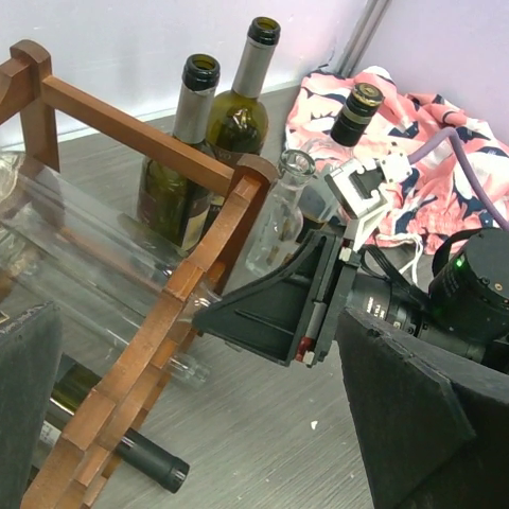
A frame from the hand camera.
To put the rack at pixel [25, 92] at the bottle at pixel [173, 198], which way in the frame must it move? Answer with up or down.
down
gripper right or left of the rack at pixel [25, 92]?
right
The gripper stays where it is. In which sideways direction in the picture should the bottle at pixel [173, 198] be moved to line up with it?
right
